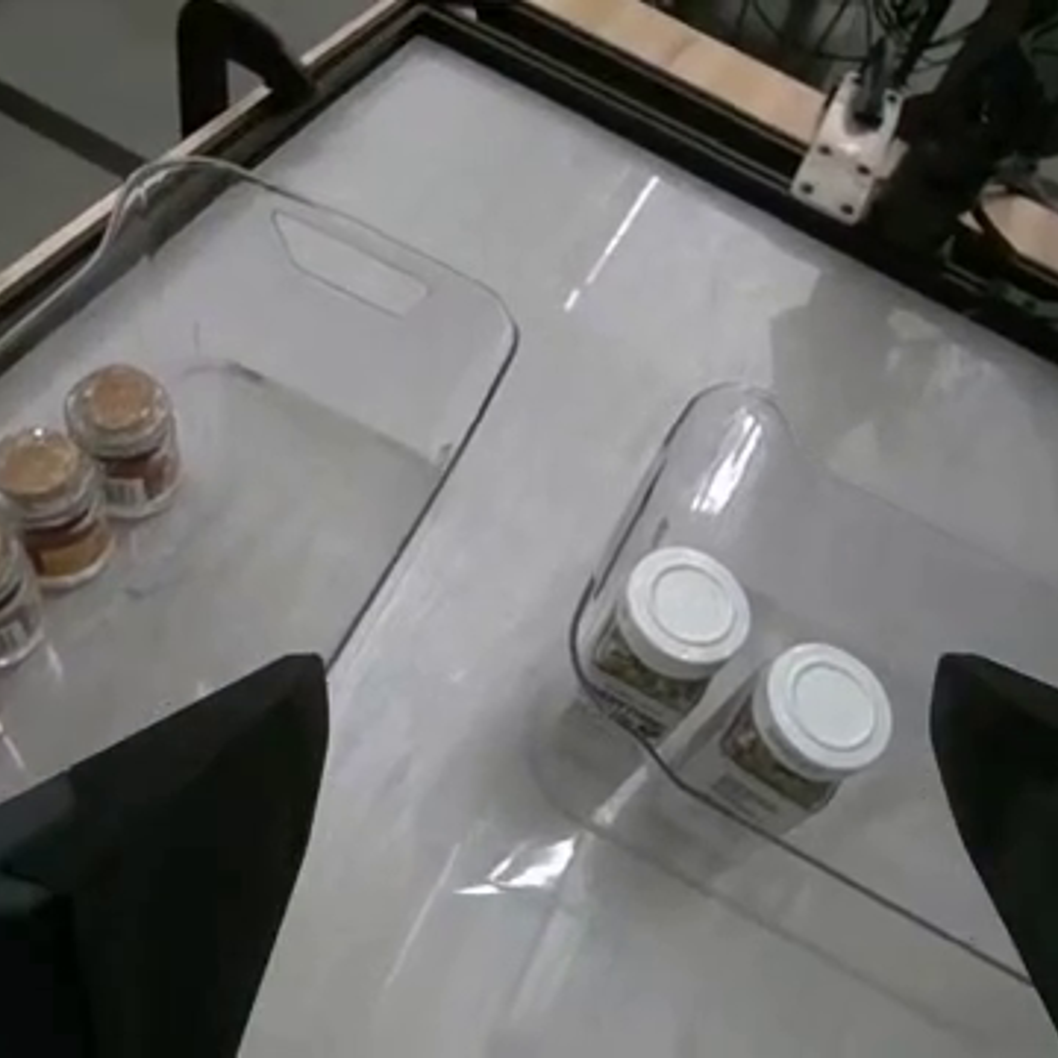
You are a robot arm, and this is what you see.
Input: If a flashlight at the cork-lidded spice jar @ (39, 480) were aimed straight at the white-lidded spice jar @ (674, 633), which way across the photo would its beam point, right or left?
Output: right
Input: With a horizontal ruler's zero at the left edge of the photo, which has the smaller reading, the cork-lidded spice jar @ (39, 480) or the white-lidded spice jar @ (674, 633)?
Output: the cork-lidded spice jar
